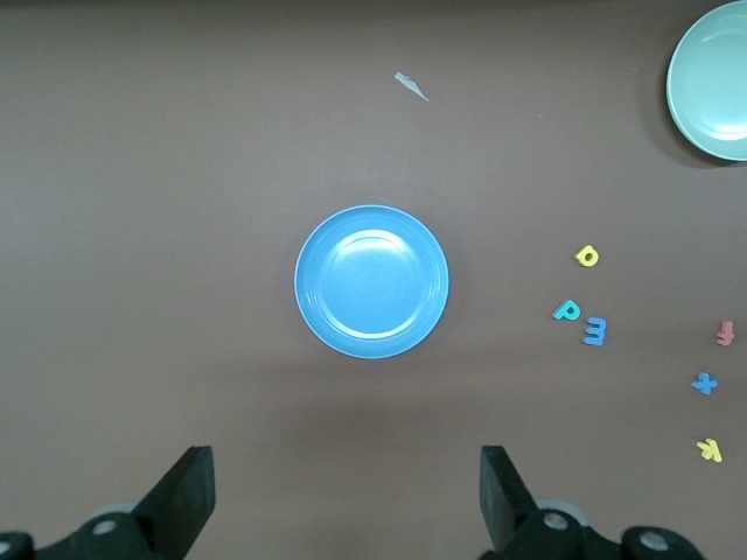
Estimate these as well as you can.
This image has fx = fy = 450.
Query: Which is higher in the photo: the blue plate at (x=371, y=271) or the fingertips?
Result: the blue plate at (x=371, y=271)
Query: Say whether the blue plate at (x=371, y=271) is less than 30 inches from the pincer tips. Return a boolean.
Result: true
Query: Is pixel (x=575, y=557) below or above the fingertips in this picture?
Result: below
